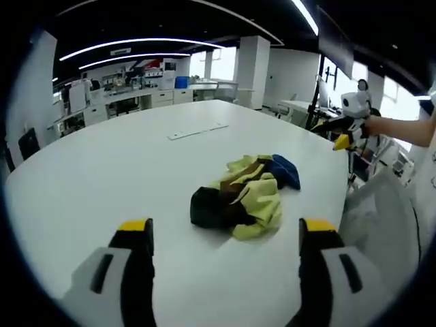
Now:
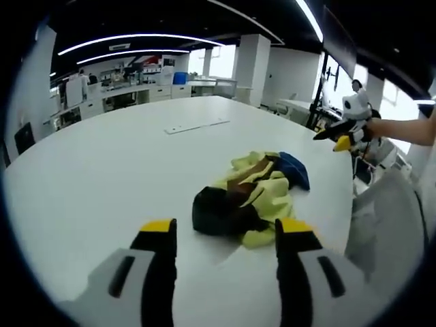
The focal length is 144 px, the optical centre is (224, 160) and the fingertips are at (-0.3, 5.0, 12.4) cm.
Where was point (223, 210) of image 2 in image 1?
[216, 207]
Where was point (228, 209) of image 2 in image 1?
[220, 206]
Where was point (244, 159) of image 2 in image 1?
[238, 162]
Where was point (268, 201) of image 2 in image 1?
[254, 199]
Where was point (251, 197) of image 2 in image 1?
[239, 196]
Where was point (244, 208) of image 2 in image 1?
[233, 205]
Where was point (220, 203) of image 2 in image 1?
[213, 201]
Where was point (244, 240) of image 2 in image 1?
[234, 233]
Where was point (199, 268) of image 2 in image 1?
[196, 256]
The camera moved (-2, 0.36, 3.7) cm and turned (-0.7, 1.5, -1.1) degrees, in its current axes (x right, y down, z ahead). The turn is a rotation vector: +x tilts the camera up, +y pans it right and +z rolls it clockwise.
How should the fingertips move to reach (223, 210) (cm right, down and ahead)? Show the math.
In image 1: (216, 207)
Lens distortion: small
With the camera's turn undone = (216, 207) rotated by (0.7, -1.5, 1.1) degrees = (211, 205)
Shift in x = 211 - 223 = -12 px
Pixels from centre = 211 - 224 = -13 px
Depth = (focal length × move right - pixels from centre × move ahead) / shift = (144 × (-2) - (-13) × 3.7) / (-12) = (-288 - (-48.1)) / (-12) = -239.9 / (-12) = 20.0 cm
Right of the camera ≈ -0.1 cm
Down from the camera ≈ 7.2 cm
Offset = (right, down, depth) - fingertips = (-0.1, 7.2, 20.0) - (-0.3, 5.0, 12.4) = (0.2, 2.2, 7.6) cm
Between the fingers? no
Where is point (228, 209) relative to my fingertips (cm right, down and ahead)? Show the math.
In image 1: (220, 206)
Lens distortion: small
With the camera's turn undone = (220, 206) rotated by (0.7, -1.5, 1.1) degrees = (215, 204)
Shift in x = 215 - 228 = -13 px
Pixels from centre = 215 - 224 = -9 px
Depth = (focal length × move right - pixels from centre × move ahead) / shift = (144 × (-2) - (-9) × 3.7) / (-13) = (-288 - (-33.3)) / (-13) = -254.7 / (-13) = 19.6 cm
Right of the camera ≈ 0.6 cm
Down from the camera ≈ 7.0 cm
Offset = (right, down, depth) - fingertips = (0.6, 7.0, 19.6) - (-0.3, 5.0, 12.4) = (0.9, 2.0, 7.2) cm
Between the fingers? no
